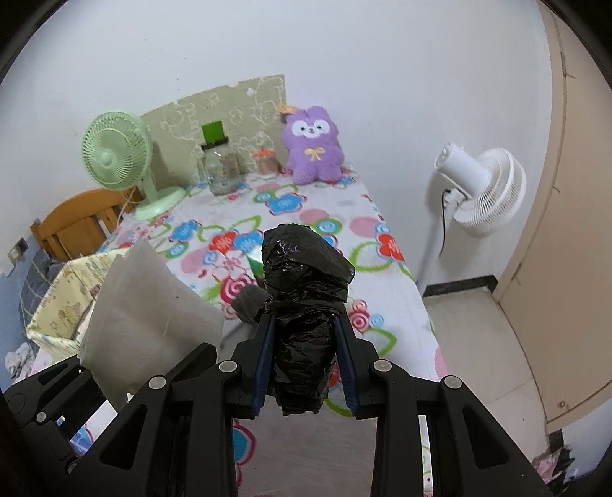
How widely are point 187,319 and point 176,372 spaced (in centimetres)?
3.8

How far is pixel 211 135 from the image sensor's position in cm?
46.1

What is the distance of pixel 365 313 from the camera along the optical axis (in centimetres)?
25.6

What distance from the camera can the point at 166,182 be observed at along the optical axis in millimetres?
652

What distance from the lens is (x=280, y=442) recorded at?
0.526ft

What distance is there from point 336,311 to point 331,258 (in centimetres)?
2.9

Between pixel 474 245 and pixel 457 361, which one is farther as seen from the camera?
pixel 474 245

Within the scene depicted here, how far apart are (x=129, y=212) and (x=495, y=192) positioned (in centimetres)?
112.2

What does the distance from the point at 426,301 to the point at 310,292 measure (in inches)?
45.40

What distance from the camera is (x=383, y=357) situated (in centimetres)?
21.3

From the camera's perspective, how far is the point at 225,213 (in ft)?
1.552

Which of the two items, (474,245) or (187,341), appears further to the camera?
(474,245)

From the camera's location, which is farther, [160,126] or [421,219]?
[421,219]

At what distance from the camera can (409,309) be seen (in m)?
0.251

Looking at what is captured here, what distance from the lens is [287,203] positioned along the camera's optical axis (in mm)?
470

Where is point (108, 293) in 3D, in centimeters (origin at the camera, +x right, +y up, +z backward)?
(-8.8, -1.4, -7.8)

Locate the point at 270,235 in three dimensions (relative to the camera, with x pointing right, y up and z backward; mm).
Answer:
(-18, 15, -128)

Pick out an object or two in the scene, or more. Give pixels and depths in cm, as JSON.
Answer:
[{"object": "white floor fan", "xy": [481, 187], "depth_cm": 47.3}]
